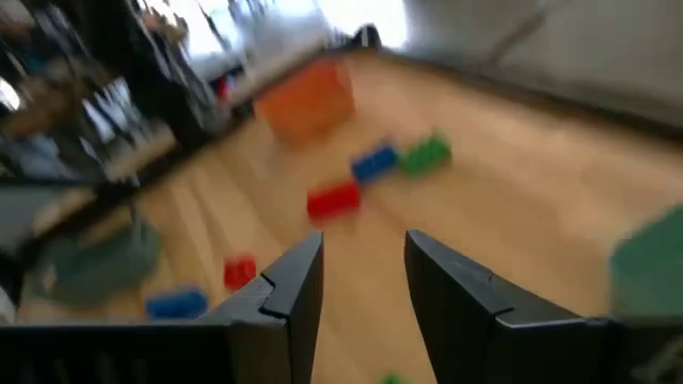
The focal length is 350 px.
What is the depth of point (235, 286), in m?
0.393
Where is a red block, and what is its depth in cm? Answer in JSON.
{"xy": [333, 201], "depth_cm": 41.9}
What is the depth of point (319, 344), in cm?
32.3
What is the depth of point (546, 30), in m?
1.950
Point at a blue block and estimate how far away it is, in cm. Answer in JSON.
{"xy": [376, 164], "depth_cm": 43.7}
